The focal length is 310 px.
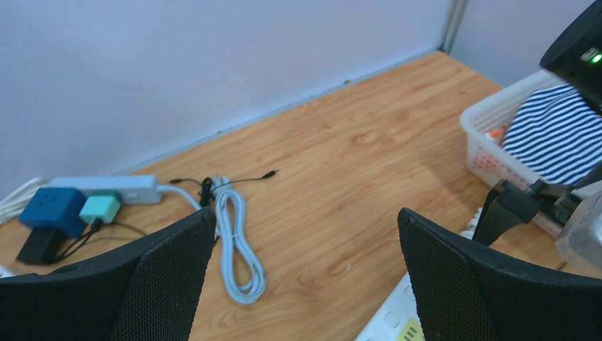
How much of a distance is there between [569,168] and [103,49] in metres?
0.72

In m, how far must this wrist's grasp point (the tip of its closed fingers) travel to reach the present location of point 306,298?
0.30

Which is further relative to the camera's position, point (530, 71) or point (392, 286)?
point (530, 71)

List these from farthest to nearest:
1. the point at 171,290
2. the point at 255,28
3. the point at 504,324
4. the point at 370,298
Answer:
the point at 255,28
the point at 370,298
the point at 171,290
the point at 504,324

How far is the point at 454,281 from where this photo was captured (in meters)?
0.09

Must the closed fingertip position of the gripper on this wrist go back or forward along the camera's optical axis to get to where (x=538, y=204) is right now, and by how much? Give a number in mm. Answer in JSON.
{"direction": "forward", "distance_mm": 61}

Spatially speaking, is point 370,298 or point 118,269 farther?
point 370,298

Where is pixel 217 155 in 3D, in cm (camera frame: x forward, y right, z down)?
(57.9, -16.8, -3.5)

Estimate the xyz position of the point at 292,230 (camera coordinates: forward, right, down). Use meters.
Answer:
(0.471, -0.022, 0.087)

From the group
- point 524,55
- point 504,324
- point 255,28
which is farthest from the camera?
point 524,55

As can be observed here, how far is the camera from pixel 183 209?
504 mm

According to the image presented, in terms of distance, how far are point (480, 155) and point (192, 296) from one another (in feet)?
1.54

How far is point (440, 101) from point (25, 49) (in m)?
0.70

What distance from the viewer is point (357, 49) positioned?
682mm

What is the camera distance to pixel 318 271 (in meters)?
0.43

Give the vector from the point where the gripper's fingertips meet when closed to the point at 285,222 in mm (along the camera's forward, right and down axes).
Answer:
(331, -33, 58)

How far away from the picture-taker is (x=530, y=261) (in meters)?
0.42

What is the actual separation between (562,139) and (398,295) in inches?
14.93

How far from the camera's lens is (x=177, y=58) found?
0.50 meters

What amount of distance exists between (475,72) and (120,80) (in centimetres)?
73.4

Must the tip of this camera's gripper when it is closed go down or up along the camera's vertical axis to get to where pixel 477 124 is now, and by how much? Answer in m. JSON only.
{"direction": "up", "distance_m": 0.095}

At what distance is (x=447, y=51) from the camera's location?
810 millimetres

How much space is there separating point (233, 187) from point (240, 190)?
14mm

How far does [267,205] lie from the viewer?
0.50 metres

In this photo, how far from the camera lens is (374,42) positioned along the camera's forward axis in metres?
0.69

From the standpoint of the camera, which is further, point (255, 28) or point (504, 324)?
point (255, 28)

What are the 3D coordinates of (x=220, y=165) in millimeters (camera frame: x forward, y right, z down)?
(561, -157, -14)
